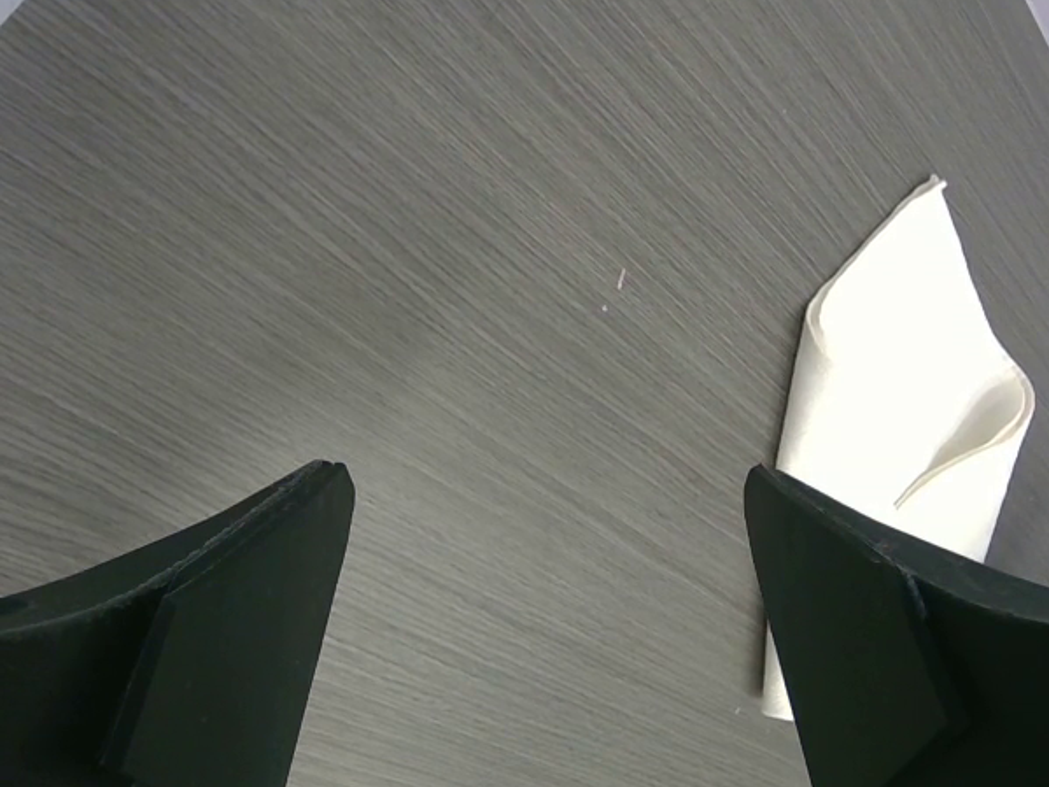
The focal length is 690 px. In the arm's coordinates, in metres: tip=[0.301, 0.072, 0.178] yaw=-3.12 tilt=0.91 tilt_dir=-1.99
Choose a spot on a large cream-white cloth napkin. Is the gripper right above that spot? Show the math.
Large cream-white cloth napkin: pixel (908, 409)
Where the gripper would land: (365, 406)
Offset right in the picture ≈ 0.363 m
Offset up in the picture ≈ -0.020 m
Picture right, in the arm's axes = (cos(yaw), sin(yaw)) = (cos(-3.12), sin(-3.12)) = (-1.000, -0.022)
Picture up, in the arm's axes = (-sin(yaw), cos(yaw)) = (0.022, -1.000)
Move = offset right × picture right + offset up × picture up = 0.363 × (-1.000, -0.022) + (-0.020) × (0.022, -1.000) = (-0.363, 0.012) m
Goal = tip + move = (0.301, 0.072) + (-0.363, 0.012) = (-0.062, 0.084) m
Length of the move = √((-0.363)² + 0.012²) = 0.363 m
Lined up (within 0.02 m)? 0.363 ≥ 0.02, so no
